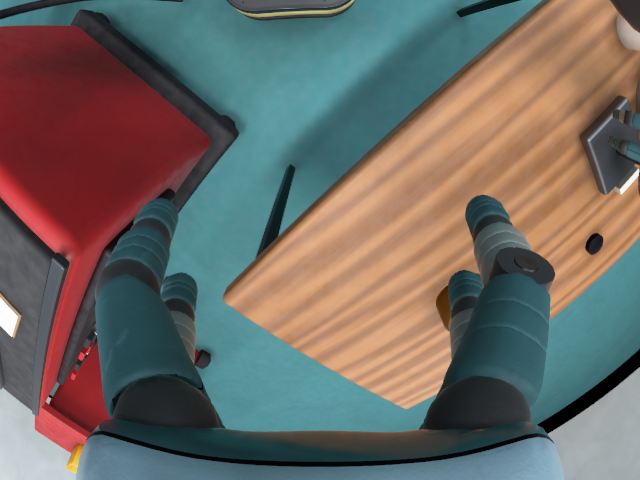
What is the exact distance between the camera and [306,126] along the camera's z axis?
1184mm

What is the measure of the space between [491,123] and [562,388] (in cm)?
339.7

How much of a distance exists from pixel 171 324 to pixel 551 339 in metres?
2.65

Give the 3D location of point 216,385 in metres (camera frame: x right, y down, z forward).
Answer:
(-0.764, 1.074, 2.070)

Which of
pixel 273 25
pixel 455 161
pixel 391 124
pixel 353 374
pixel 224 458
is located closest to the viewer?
pixel 224 458

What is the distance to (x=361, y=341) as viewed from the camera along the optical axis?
0.61 metres

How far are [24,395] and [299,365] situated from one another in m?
1.57

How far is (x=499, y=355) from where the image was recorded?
4.5 centimetres

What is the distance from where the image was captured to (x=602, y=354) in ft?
6.80

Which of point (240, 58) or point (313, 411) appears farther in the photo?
point (313, 411)

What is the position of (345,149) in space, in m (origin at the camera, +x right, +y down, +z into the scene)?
(0.103, -0.364, 1.230)

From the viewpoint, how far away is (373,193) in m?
0.45

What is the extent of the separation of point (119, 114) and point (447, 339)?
3.193 feet

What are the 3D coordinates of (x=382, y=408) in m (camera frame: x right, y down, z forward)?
(0.493, 1.328, 2.206)

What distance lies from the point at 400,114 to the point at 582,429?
15.138 ft

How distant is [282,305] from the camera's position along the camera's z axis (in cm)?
56.4

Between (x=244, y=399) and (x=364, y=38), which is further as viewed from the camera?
(x=244, y=399)

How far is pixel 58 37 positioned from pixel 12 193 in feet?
2.41

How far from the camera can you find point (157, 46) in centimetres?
99.3

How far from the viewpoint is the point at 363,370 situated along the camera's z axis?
2.178ft

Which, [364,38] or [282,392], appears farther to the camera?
[282,392]

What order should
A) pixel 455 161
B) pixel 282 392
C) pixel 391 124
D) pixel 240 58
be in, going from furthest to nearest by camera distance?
pixel 282 392 > pixel 391 124 > pixel 240 58 > pixel 455 161

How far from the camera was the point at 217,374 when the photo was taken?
1995mm
